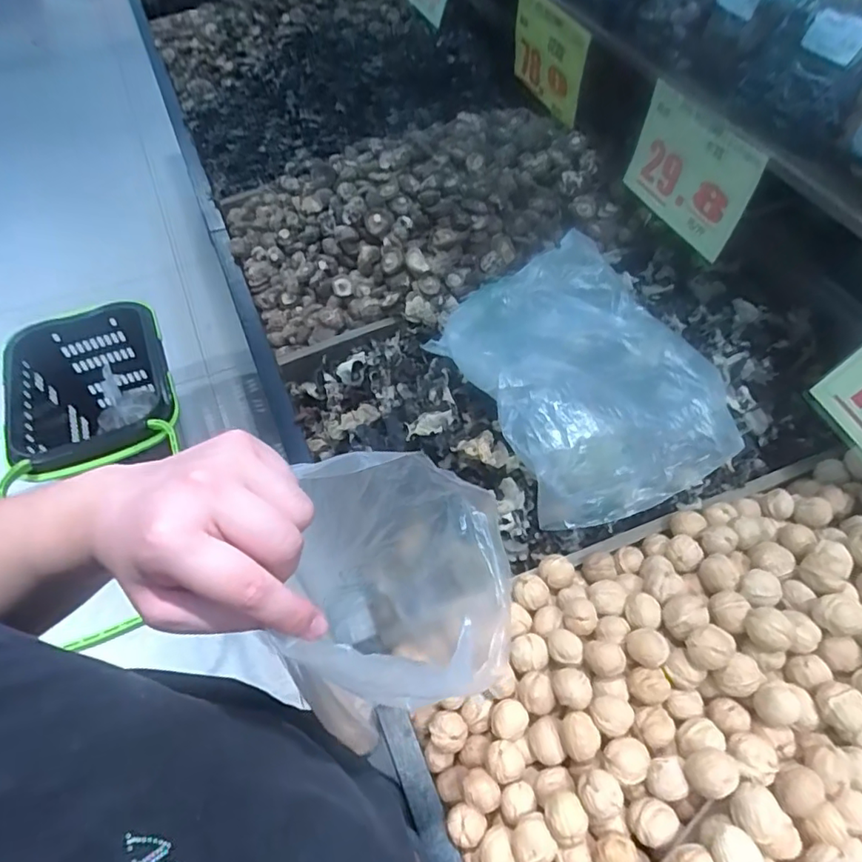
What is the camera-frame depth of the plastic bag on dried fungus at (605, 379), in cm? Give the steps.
Opposite edges: (516, 271), (666, 500)
True size across the line of sight: about 30.0 cm
Size in the image = sqrt((666 - 516)^2 + (500 - 271)^2) = 274 px
Focal length: about 560 px
Distance from the camera = focal length * true size / size in the image = 560 * 30.0 / 274 = 61.3 cm
